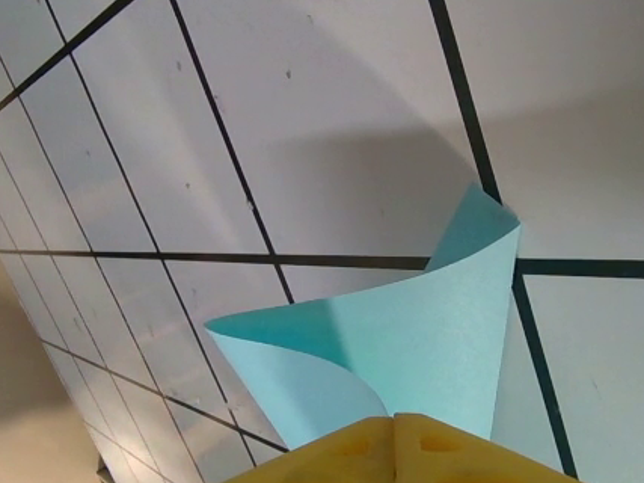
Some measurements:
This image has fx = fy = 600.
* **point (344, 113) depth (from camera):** 15.4 cm
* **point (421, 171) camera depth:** 14.2 cm
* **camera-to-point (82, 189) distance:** 33.5 cm
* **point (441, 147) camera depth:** 13.4 cm
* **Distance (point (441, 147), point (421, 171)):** 1.0 cm
